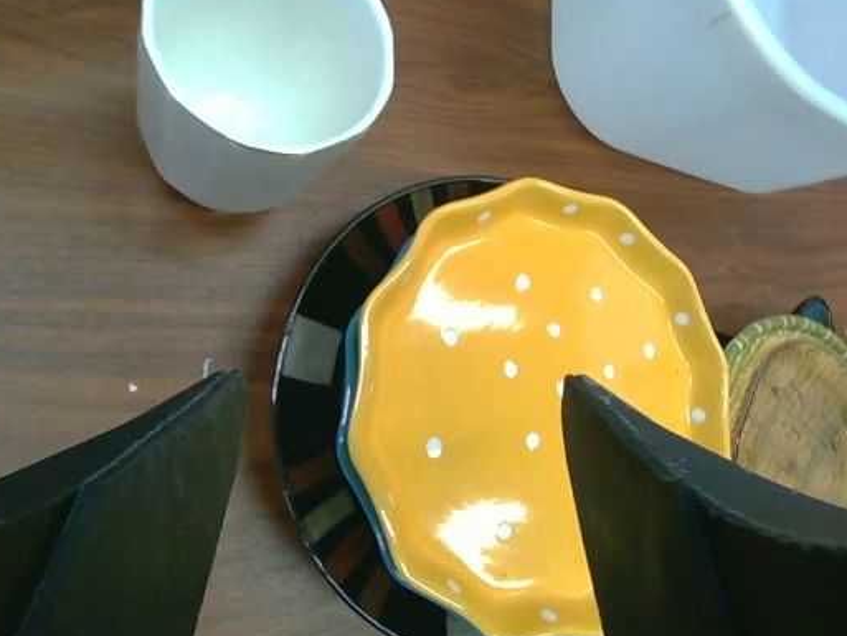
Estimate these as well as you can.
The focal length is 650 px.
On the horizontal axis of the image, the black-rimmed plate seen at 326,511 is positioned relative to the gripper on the left.
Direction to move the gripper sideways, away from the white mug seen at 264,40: right.
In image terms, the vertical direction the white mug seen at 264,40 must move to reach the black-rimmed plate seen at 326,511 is down.
